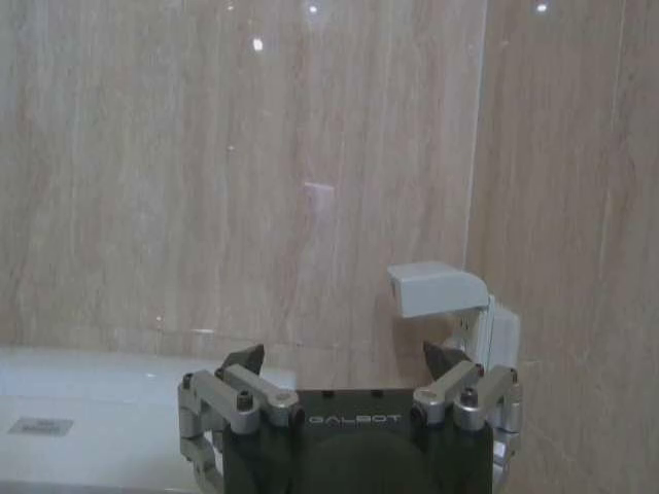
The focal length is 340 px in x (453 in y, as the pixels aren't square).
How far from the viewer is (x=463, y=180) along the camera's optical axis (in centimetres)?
53.2

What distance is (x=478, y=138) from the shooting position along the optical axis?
53.5 centimetres

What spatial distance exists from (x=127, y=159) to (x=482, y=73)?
0.56 meters

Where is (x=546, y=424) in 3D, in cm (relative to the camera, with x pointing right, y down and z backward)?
(23.1, 14.0, -35.6)

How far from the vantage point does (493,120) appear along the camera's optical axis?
50.4 centimetres

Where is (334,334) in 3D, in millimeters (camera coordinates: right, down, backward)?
(3, 97, -518)

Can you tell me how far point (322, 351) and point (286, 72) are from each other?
33.0 centimetres

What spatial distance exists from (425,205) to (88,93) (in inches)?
20.75

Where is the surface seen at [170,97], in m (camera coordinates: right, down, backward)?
(-0.245, -0.176, -0.502)

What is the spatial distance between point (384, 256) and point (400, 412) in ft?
1.32

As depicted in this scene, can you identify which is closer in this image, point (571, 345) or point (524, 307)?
point (571, 345)

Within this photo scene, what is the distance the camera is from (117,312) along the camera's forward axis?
0.49 m

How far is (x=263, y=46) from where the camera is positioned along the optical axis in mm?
516

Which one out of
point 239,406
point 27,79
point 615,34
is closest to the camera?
point 239,406

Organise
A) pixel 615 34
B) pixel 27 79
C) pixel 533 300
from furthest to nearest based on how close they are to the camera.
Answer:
1. pixel 27 79
2. pixel 533 300
3. pixel 615 34

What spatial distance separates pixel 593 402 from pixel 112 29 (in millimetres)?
701

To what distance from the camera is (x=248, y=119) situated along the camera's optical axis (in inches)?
20.11

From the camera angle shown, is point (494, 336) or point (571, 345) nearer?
point (571, 345)

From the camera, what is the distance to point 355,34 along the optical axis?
52.8cm

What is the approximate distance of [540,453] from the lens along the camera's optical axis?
1.187ft

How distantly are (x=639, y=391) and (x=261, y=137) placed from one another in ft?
1.59

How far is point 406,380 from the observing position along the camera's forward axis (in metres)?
0.53

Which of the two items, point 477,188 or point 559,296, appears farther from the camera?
point 477,188
